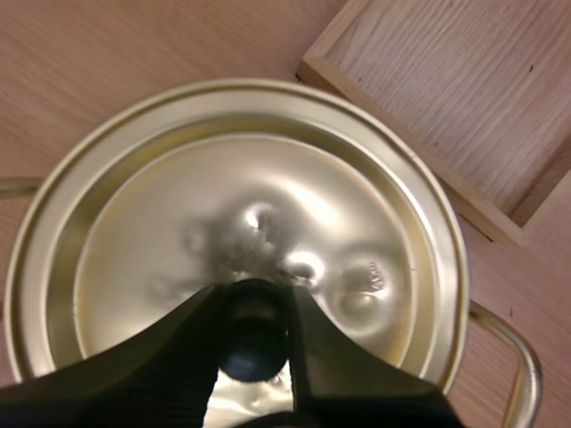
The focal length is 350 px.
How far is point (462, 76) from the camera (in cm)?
19.8
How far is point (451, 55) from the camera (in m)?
0.196
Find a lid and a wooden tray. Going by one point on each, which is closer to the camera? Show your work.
Lid: pixel (223, 182), depth ≈ 12.8 cm
Wooden tray: pixel (467, 78), depth ≈ 19.8 cm
Compare the depths: 12.8 < 19.8
Answer: lid
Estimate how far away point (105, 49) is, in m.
0.187
